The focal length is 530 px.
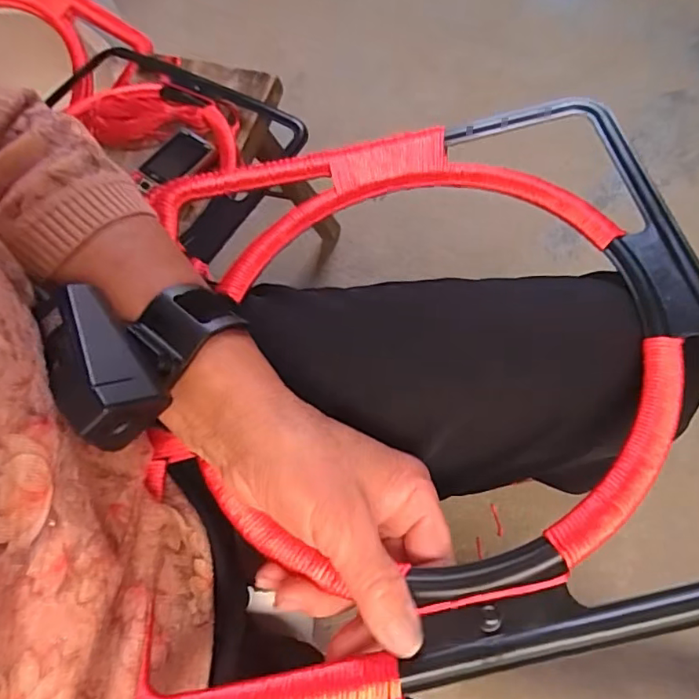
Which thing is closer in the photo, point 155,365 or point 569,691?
point 155,365

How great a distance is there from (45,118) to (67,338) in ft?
0.438

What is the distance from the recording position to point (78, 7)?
0.783 metres

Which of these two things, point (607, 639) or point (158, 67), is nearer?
point (607, 639)

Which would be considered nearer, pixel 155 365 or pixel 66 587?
pixel 66 587

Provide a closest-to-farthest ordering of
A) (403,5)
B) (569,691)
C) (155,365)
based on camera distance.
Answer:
(155,365)
(569,691)
(403,5)

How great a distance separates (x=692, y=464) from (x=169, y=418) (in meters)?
0.786

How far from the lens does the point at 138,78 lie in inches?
28.93

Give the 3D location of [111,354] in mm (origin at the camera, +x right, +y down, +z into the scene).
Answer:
(-96, 2, 237)

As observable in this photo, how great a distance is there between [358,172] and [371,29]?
1.555 m

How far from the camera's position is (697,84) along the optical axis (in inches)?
38.74

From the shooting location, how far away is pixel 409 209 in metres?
0.948

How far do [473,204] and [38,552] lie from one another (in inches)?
33.53

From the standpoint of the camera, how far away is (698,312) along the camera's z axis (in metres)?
0.264

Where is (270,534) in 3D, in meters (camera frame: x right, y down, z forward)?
(-0.036, 0.090, 0.270)

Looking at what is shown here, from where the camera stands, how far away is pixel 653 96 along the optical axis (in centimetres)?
98.7

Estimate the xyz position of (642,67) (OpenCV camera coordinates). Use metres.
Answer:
(0.615, -0.592, 1.018)

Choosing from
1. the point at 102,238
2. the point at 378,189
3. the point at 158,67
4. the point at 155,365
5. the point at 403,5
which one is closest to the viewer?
the point at 155,365

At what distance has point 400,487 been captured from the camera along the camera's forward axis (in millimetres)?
255

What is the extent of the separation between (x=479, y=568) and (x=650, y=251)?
0.203 meters

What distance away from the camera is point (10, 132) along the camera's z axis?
28.5cm

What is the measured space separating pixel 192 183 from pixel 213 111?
0.324m

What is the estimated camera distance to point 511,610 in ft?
0.748
